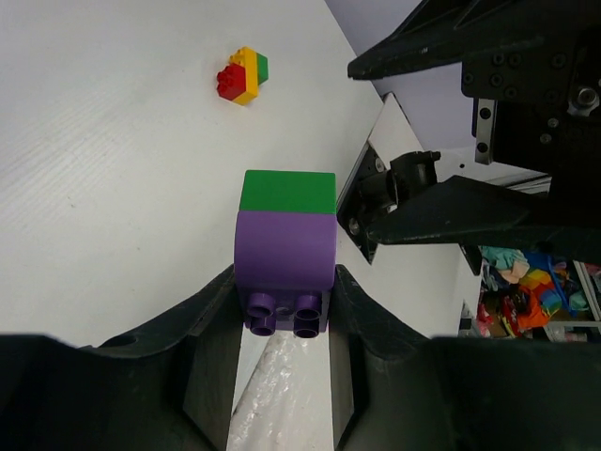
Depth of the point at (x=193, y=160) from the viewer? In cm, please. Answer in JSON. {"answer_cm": 41.3}
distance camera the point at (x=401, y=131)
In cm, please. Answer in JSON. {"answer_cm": 81.3}
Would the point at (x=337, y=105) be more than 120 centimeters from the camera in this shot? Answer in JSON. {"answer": false}
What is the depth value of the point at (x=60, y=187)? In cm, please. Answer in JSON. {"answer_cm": 31.2}
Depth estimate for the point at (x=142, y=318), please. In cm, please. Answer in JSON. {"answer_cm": 34.4}
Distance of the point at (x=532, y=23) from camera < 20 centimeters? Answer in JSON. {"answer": true}
